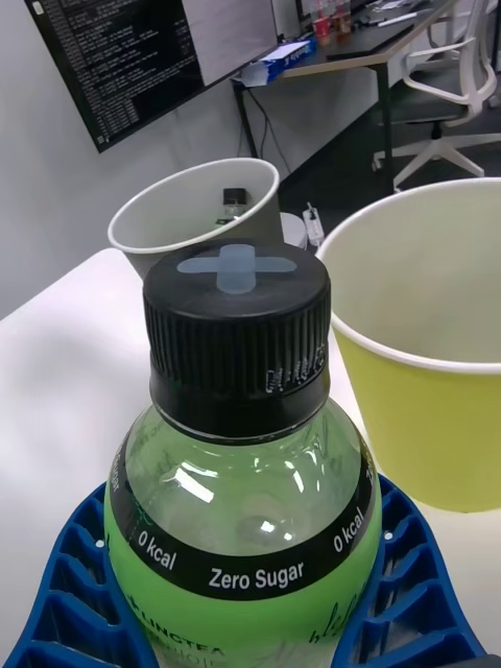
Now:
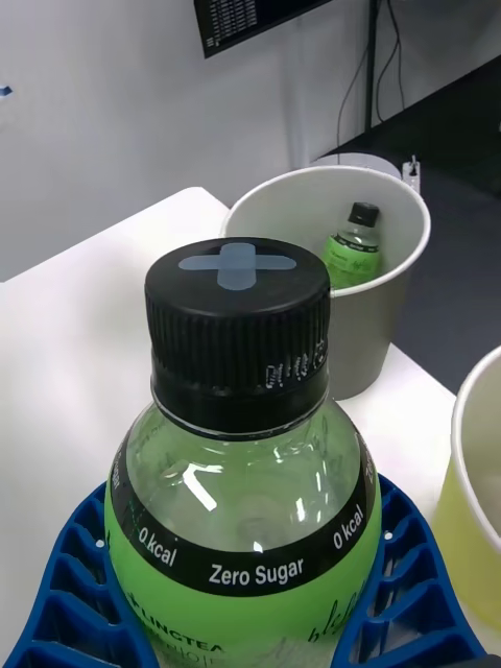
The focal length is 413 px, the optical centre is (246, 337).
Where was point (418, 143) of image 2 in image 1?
[310, 195]
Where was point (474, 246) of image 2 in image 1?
hidden
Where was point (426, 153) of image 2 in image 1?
[319, 201]
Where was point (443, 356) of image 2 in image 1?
hidden
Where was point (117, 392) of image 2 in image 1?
[53, 431]
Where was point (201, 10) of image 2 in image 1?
[87, 116]
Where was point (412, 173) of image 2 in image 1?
[312, 218]
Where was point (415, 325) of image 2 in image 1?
hidden
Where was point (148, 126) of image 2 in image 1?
[61, 225]
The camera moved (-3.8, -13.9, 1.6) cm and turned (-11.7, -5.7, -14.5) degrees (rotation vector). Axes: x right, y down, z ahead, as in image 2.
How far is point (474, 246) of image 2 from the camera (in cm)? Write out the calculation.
Same point in image 1: hidden, so can't triangulate
Estimated depth ≈ 166.1 cm
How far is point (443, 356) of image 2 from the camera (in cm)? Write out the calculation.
Same point in image 1: hidden, so can't triangulate
Estimated depth ≈ 136.7 cm
